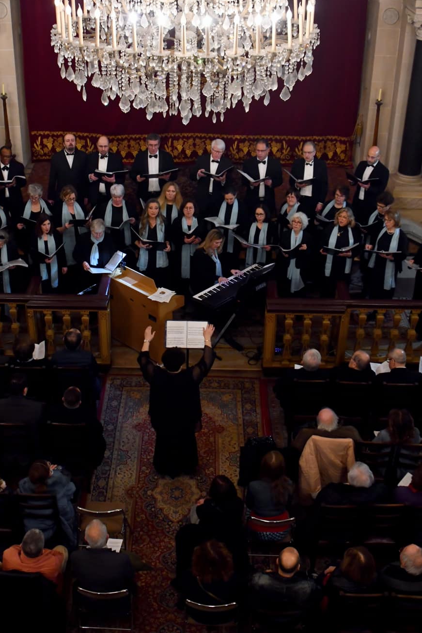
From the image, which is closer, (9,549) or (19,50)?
(9,549)

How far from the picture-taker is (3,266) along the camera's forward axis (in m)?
9.89

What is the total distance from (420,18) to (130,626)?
27.2 ft

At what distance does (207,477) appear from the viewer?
27.1ft

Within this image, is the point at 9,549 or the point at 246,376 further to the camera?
the point at 246,376

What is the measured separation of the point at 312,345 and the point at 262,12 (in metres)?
4.25

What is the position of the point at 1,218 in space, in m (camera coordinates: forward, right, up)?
(10.24, -2.44, 1.15)

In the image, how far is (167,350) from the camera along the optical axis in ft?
24.4

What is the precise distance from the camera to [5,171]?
1100cm

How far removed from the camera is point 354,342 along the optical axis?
1000 centimetres

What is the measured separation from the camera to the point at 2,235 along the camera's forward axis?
9927mm

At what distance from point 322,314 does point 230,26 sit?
329 cm

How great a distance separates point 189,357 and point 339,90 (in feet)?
16.0

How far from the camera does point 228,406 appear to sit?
9.27 meters

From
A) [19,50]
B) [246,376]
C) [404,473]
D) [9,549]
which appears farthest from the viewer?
[19,50]

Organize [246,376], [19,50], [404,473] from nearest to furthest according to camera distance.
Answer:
1. [404,473]
2. [246,376]
3. [19,50]

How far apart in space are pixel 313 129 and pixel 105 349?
5.08 meters

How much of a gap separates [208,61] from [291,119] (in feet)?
18.4

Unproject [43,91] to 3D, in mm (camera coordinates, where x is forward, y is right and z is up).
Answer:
(12470, -2381, 3210)

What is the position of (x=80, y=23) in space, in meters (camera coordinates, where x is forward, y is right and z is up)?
(6.97, -1.04, 2.34)

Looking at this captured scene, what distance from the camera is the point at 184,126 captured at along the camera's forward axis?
12459mm

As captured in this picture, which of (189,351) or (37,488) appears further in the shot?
(189,351)

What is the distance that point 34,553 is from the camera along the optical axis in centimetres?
603
